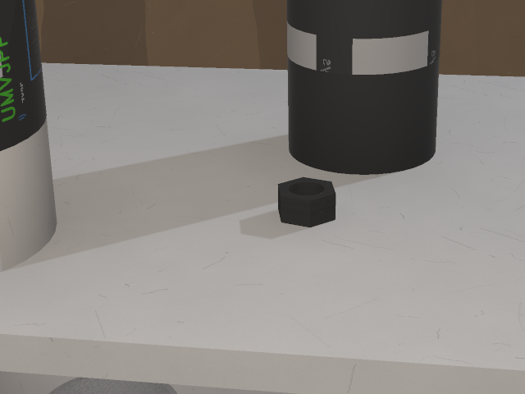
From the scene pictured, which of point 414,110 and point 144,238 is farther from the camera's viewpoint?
point 414,110

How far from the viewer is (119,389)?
552mm

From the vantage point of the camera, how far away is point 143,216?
0.405m

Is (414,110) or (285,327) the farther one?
(414,110)

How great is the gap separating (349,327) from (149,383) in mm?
237

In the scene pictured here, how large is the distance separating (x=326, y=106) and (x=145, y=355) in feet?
0.480

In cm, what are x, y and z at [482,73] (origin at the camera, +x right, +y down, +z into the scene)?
(16.8, -9.4, 86.4)

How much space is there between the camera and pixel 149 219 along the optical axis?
15.85 inches

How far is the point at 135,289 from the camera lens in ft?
1.159

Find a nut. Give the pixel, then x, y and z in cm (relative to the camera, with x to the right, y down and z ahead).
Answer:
(306, 202), at (1.5, 0.2, 39.0)

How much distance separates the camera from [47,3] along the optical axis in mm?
851

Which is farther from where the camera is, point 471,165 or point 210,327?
point 471,165

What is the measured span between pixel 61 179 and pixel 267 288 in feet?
0.406

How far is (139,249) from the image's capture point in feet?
1.245

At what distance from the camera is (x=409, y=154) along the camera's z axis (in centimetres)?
44.0

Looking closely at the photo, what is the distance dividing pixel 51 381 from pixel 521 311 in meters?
0.393

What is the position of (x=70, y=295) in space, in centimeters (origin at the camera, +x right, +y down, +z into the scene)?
(-5.9, 3.0, 35.0)

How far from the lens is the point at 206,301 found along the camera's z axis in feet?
1.131
